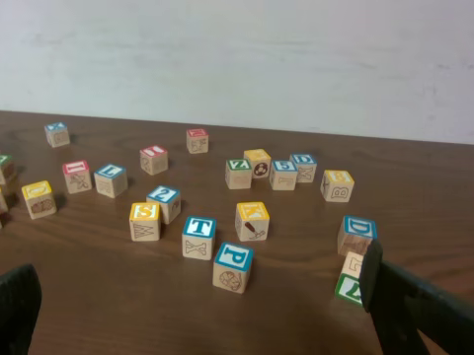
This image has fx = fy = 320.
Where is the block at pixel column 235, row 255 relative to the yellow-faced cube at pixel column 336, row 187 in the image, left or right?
left

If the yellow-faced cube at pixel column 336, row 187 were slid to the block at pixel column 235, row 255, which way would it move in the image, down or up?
down

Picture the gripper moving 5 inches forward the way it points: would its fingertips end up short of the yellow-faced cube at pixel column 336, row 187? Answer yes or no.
Yes.

